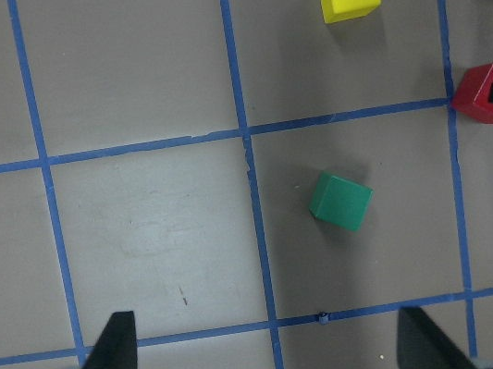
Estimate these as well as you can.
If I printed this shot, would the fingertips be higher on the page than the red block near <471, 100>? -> no
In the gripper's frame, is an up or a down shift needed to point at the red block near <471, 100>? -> up
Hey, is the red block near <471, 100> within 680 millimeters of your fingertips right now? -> yes
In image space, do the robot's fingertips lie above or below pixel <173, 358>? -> above
